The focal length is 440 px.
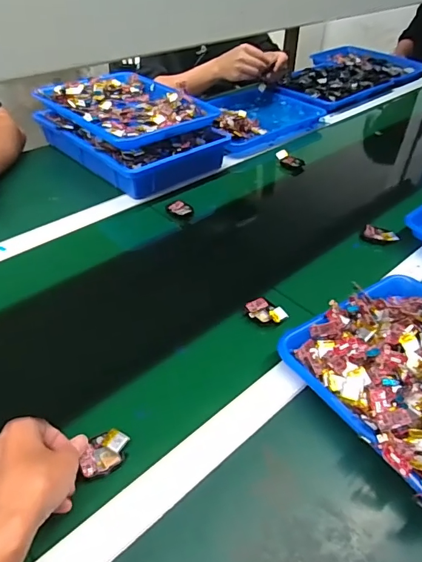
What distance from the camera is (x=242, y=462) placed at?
0.42 metres

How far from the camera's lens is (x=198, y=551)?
374 mm

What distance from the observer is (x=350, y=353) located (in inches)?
19.19

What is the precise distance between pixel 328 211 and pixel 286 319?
5.630 ft

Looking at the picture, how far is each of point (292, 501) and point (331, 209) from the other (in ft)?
6.24

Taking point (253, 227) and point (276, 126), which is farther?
point (253, 227)

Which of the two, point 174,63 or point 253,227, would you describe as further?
point 253,227

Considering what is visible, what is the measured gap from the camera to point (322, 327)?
1.720 feet

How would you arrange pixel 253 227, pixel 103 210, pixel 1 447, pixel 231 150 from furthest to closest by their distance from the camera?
1. pixel 253 227
2. pixel 231 150
3. pixel 103 210
4. pixel 1 447

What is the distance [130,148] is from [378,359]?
548 millimetres

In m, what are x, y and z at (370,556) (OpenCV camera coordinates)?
(0.135, 0.234, 0.374)

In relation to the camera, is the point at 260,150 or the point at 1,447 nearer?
the point at 1,447

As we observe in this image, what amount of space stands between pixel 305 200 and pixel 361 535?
205.7 centimetres

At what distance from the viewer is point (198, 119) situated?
82.4 centimetres

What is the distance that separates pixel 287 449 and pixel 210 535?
112mm

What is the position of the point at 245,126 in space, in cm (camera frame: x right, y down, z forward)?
(7.9, -35.6, 101.0)

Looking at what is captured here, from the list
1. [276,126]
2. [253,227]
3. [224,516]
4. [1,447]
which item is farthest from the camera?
[253,227]

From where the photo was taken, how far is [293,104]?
1155 millimetres

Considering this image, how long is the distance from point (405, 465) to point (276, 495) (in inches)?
4.66

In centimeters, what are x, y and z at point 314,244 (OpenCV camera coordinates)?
(54.6, -19.1, 232.7)

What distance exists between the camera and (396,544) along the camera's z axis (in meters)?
0.38

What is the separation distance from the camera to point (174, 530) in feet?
1.26

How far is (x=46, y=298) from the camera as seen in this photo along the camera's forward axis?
45.55 inches
